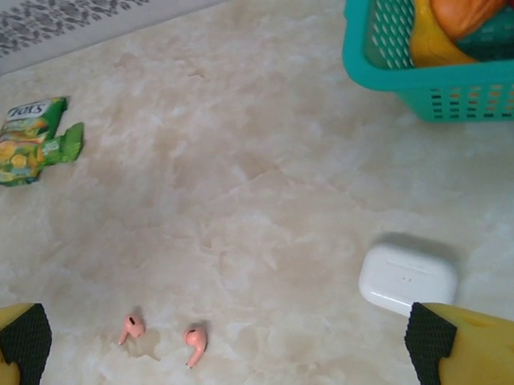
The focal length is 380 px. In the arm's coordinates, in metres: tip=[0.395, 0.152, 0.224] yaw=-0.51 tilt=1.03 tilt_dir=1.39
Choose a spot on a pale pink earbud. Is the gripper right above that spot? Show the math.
Pale pink earbud: pixel (194, 336)
Spot straight below the gripper: (375, 359)
Error right in the image ~ -0.140 m
Error up in the image ~ 0.021 m
Image right, in the arm's axes = (cos(yaw), sin(yaw)) = (cos(-0.51), sin(-0.51)) = (0.873, -0.488)
Image up, in the arm's axes = (-sin(yaw), cos(yaw)) = (0.488, 0.873)
Move = error right * image right + error up * image up = -0.140 * (0.873, -0.488) + 0.021 * (0.488, 0.873) = (-0.112, 0.087) m
Target = tip + move = (0.395, 0.152) + (-0.112, 0.087) = (0.283, 0.239) m
Length of the move = sqrt((-0.112)**2 + 0.087**2) = 0.142 m
Lined up (within 0.02 m)? 0.142 >= 0.02, so no
